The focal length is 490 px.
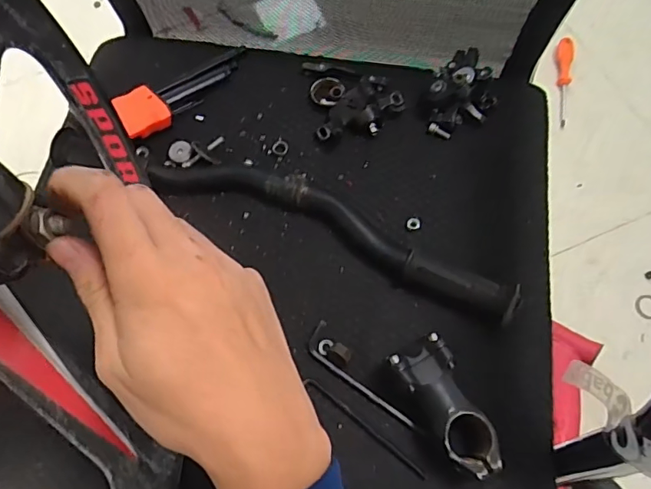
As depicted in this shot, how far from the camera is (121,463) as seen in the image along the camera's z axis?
12.22 inches

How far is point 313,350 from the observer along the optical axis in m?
0.383

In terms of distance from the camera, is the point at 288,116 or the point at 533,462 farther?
the point at 288,116

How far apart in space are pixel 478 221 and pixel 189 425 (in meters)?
0.303

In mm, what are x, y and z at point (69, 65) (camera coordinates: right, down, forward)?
(-188, -131, 362)

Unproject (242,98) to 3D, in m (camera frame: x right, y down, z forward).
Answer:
(-0.081, -0.142, 0.480)

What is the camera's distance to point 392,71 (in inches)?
18.84

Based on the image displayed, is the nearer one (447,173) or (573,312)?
(447,173)

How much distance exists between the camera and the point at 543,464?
0.351 meters

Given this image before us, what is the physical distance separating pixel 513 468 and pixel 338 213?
0.227 metres

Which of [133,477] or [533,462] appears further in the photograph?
[533,462]

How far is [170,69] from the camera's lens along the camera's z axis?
0.498 metres

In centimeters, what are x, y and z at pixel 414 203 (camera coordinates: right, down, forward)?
(7.8, -3.6, 43.1)

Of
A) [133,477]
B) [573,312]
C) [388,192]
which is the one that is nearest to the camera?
[133,477]

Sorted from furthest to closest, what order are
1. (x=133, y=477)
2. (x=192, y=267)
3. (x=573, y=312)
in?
(x=573, y=312) → (x=133, y=477) → (x=192, y=267)

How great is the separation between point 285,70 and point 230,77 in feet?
0.180

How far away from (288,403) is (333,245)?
0.217 meters

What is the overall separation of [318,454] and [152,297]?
0.099 m

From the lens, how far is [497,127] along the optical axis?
1.471 feet

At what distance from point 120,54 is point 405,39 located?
297 mm

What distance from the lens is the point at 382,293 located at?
400mm

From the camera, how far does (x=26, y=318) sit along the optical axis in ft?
0.866

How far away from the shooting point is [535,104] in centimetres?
47.9
